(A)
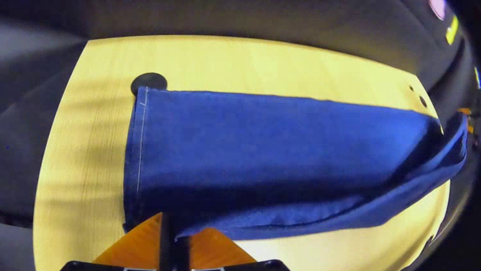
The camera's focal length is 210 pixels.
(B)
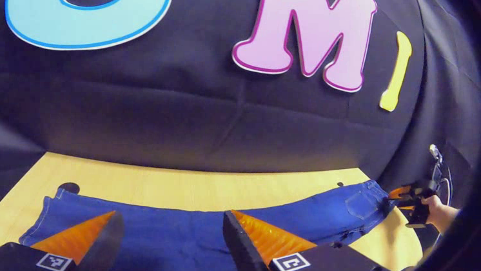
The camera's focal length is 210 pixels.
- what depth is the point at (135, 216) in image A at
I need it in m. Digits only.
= 0.189
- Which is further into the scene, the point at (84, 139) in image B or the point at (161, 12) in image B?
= point at (84, 139) in image B
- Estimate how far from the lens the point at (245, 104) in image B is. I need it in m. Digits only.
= 0.397
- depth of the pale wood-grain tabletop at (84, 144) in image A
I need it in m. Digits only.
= 0.216
